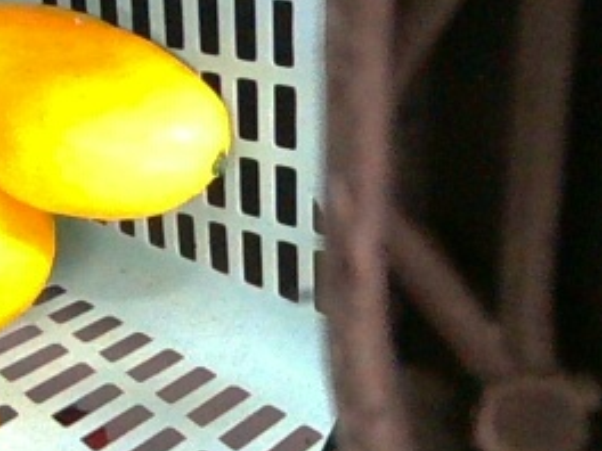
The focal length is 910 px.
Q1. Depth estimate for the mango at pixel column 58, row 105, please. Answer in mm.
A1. About 265 millimeters from the camera.

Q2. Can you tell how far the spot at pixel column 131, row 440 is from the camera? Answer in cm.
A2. The spot at pixel column 131, row 440 sits about 26.6 centimeters away.

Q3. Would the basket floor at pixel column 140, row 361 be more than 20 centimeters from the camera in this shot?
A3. Yes.

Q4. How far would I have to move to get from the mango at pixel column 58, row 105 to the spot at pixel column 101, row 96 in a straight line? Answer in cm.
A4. Looks like 1.3 centimeters.

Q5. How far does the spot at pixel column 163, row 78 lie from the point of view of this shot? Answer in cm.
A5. About 27.6 centimeters from the camera.

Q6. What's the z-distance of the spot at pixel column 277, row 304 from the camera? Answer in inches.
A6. About 12.0 inches from the camera.

